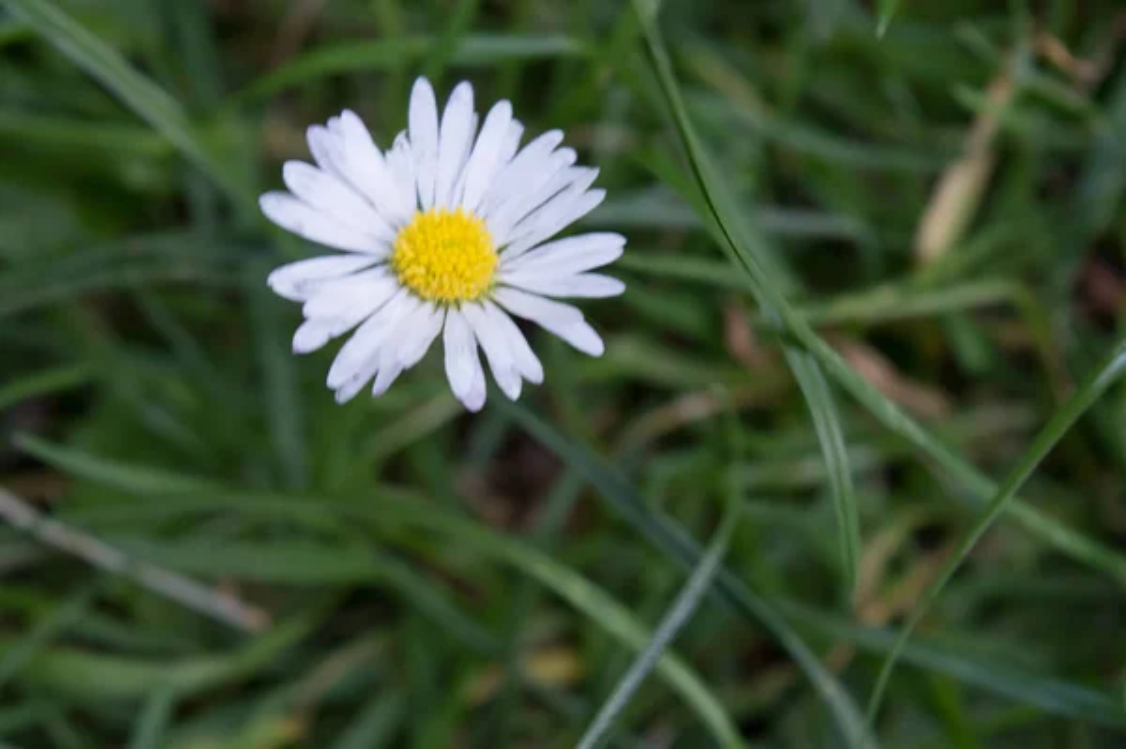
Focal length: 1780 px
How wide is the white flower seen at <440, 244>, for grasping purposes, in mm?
23 millimeters
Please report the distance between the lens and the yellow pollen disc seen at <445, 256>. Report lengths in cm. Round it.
11 centimeters
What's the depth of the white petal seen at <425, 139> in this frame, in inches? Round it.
5 inches
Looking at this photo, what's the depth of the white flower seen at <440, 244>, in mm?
115 millimeters
